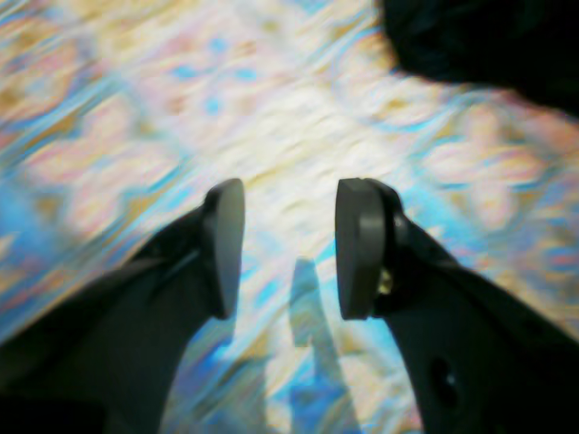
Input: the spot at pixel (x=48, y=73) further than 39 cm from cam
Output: no
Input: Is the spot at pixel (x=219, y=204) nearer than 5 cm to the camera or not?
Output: no
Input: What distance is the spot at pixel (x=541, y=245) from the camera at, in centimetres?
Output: 20.1 cm
